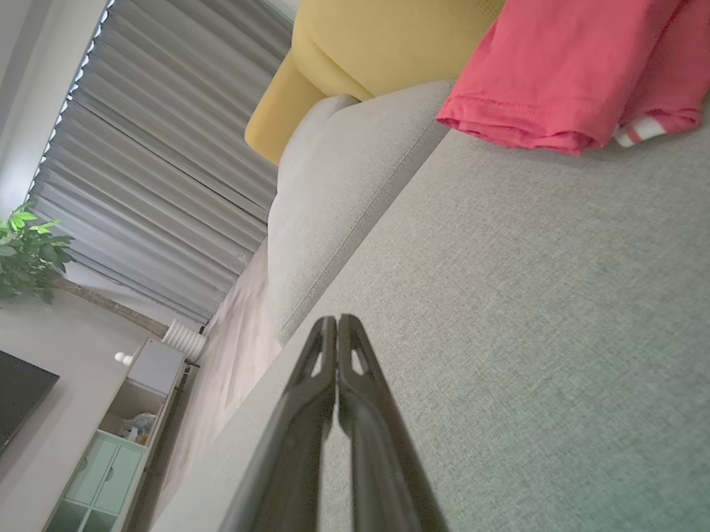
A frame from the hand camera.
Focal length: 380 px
### Next, the distance between the surface at <457, 416> and the surface at <692, 248>.
12 cm

### For this image, determine the depth of the surface at <224, 48>.
310 cm

### How much distance separates the camera from the surface at <692, 248>?
14 cm

### Depth estimate for the surface at <257, 180>, please.
351 cm

### camera to the surface at <135, 62> distance pls
304 cm

### Quick one: the surface at <457, 416> nearer the lens than the surface at <59, 383>? True or false?
True

### Please determine how far apart the surface at <257, 180> and the surface at <59, 383> are.
225 cm

